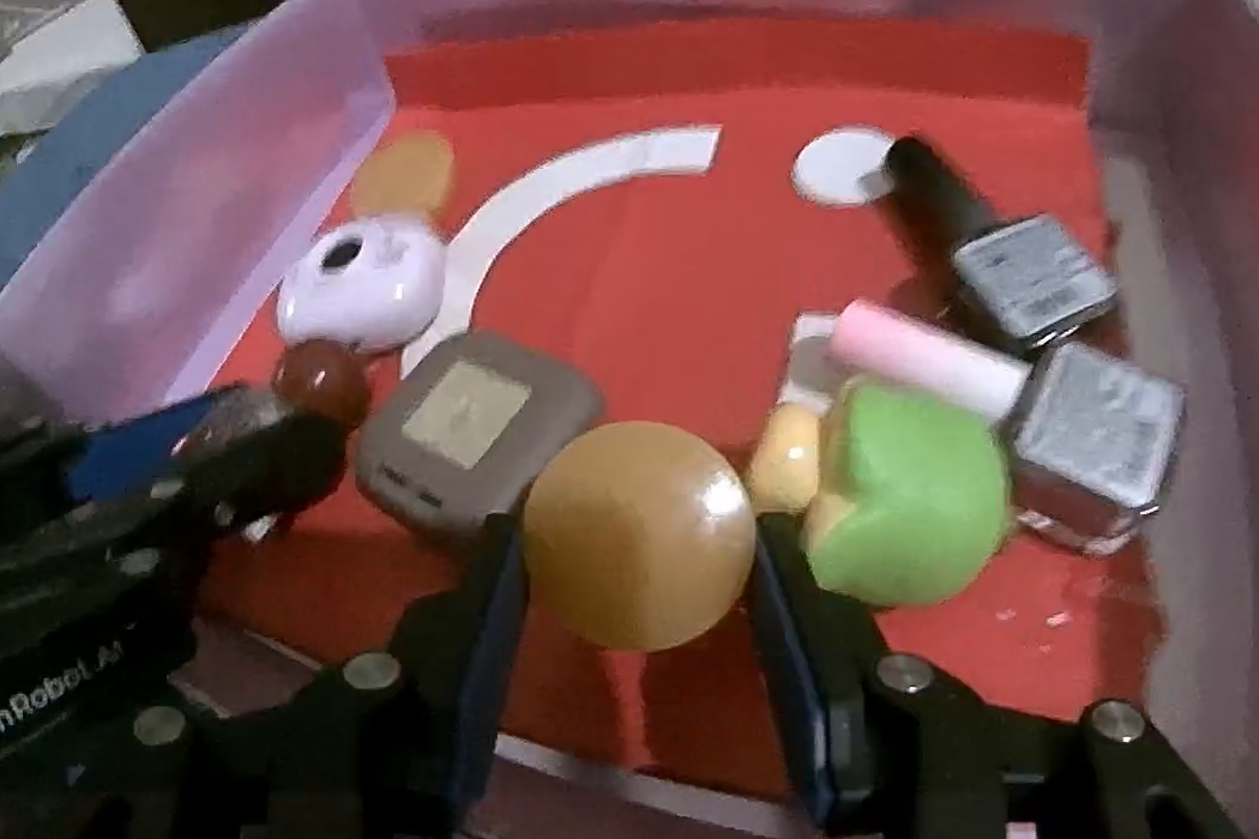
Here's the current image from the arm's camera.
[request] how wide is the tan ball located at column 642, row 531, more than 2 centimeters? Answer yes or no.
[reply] Yes
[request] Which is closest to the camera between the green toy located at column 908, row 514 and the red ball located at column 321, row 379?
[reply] The green toy
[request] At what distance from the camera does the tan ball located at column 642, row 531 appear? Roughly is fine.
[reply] 11 centimeters
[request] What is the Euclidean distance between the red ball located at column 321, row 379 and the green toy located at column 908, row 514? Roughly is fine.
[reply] 14 centimeters
